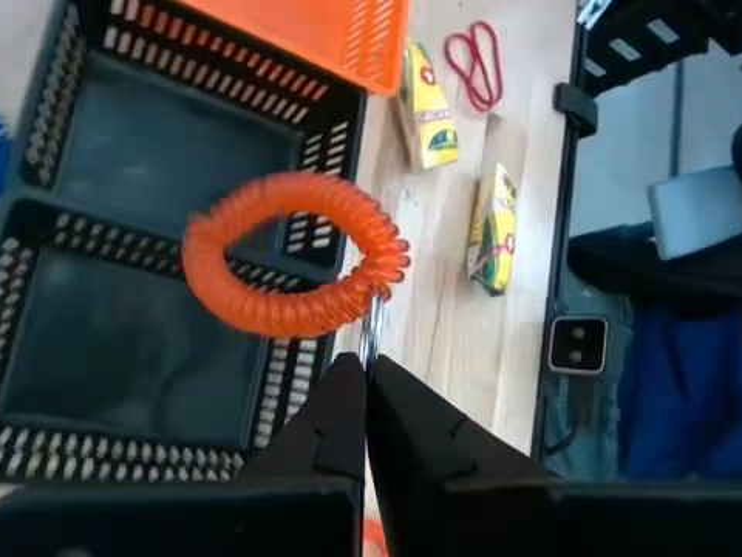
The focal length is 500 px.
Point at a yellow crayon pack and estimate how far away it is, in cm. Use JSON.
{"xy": [424, 109], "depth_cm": 33.7}
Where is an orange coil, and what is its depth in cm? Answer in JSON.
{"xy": [306, 314], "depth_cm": 10.4}
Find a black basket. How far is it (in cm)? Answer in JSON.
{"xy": [108, 387], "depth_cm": 25.0}
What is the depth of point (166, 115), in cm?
27.7
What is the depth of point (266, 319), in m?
0.105
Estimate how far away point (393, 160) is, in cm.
35.1
